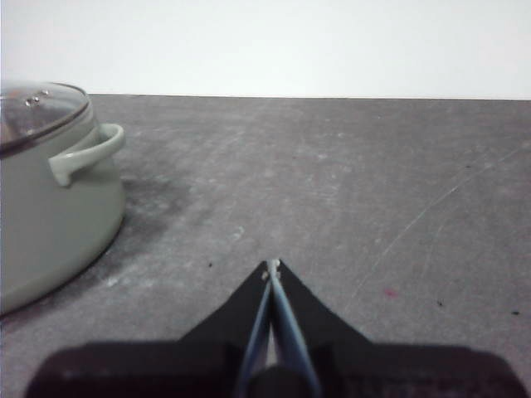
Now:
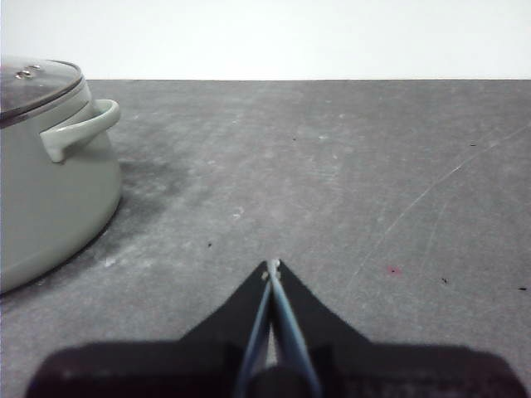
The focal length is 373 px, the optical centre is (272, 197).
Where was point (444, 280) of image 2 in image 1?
[439, 304]
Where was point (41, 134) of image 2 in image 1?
[49, 160]
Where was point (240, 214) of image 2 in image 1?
[240, 234]
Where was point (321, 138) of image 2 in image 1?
[320, 157]
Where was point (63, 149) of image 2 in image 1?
[70, 174]
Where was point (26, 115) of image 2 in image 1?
[36, 142]
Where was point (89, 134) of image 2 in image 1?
[95, 160]
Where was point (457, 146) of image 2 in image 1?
[453, 167]
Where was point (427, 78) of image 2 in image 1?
[424, 97]
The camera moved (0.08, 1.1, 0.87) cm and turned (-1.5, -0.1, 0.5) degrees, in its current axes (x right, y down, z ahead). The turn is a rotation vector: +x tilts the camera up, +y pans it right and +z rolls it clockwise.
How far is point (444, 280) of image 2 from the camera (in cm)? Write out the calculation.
Match in image 1: (439, 304)
Lens distortion: small
With the camera's turn undone = (439, 304) rotated by (1.5, 0.1, -0.5) degrees = (439, 292)
Disparity in y = 292 - 280 = 12 px
Pixels from centre = 292 - 197 = 95 px
Depth = (focal length * move down - pixels from centre * move ahead) / disparity = (373 * 1.1 - 95 * 0.87) / 12 = (410.3 - 82.65) / 12 = 327.65 / 12 = 27.3 cm
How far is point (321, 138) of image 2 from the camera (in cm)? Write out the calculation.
Match in image 1: (320, 157)
Lens distortion: small
With the camera's turn undone = (320, 157) rotated by (1.5, 0.1, -0.5) degrees = (320, 147)
Disparity in y = 147 - 138 = 9 px, too small to triangulate
Depth ~ 51.5 cm
